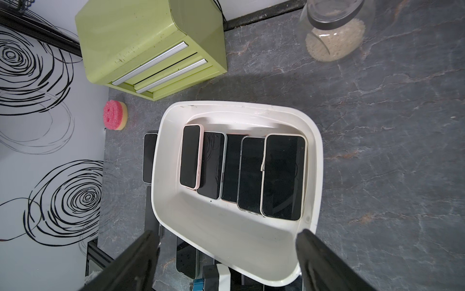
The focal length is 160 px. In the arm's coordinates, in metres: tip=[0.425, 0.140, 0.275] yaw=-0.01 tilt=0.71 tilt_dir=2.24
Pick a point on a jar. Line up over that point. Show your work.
Jar: at (335, 23)
Where the gripper would land: (289, 183)
Error right in the picture ≈ 0.073 m
Error up in the picture ≈ 0.211 m
Picture right, in the arm's axes = (cos(yaw), sin(yaw)) = (cos(-0.01), sin(-0.01)) = (1.000, -0.010)
Picture up, in the arm's axes = (-sin(yaw), cos(yaw)) = (0.010, 1.000)
Move = error right × picture right + error up × picture up = 0.073 × (1.000, -0.010) + 0.211 × (0.010, 1.000) = (0.075, 0.210) m
New position = tip + move = (0.425, 0.140) + (0.075, 0.210) = (0.500, 0.350) m
Distance to move = √(0.075² + 0.210²) = 0.223 m
Already lined up (within 0.02 m)? 0.223 ≥ 0.02, so no
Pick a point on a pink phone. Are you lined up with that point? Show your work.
Pink phone: at (192, 132)
Where the gripper would land: (289, 183)
Error right in the picture ≈ -0.228 m
Error up in the picture ≈ 0.102 m
Picture right, in the arm's axes = (cos(yaw), sin(yaw)) = (cos(-0.01), sin(-0.01)) = (1.000, -0.010)
Picture up, in the arm's axes = (-sin(yaw), cos(yaw)) = (0.010, 1.000)
Move = error right × picture right + error up × picture up = -0.228 × (1.000, -0.010) + 0.102 × (0.010, 1.000) = (-0.227, 0.104) m
New position = tip + move = (0.425, 0.140) + (-0.227, 0.104) = (0.198, 0.244) m
Distance to move = √((-0.227)² + 0.104²) = 0.250 m
Lined up (within 0.02 m)? 0.250 ≥ 0.02, so no
